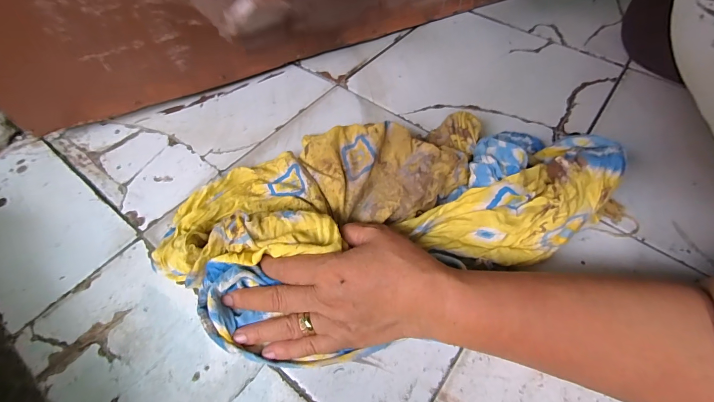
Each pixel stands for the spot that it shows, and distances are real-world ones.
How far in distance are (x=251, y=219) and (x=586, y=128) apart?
0.412 m

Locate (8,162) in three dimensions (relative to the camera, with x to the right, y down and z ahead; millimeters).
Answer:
(-412, -46, 402)

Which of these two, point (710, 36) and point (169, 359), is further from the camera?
point (169, 359)

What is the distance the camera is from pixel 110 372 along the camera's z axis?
0.271 m

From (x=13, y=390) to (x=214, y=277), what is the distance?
0.174 metres

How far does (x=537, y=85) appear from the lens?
47.9 cm

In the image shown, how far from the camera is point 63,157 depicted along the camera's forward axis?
41.0 centimetres

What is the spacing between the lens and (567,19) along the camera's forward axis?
1.918ft

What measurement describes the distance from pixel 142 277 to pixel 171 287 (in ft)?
0.098

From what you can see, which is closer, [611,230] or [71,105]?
[611,230]

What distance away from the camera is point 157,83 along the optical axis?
41.8cm

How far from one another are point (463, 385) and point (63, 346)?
0.326 metres

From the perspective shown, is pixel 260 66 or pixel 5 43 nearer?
pixel 5 43

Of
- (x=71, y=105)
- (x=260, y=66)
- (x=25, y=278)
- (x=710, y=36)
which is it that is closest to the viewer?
(x=710, y=36)

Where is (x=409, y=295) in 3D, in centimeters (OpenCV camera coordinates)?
(3.8, 6.8, 24.4)

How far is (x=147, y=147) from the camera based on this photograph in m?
0.414

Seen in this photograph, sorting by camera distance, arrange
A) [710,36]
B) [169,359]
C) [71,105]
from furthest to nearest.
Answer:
[71,105] > [169,359] > [710,36]

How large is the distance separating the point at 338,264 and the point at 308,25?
35.6cm

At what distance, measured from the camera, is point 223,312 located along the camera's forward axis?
0.890ft

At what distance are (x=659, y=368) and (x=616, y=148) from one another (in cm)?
19.2

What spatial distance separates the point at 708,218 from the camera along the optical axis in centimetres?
35.1

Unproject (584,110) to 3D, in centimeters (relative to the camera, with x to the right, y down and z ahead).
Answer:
(29.8, -11.9, 44.5)

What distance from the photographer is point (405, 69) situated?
0.493 m
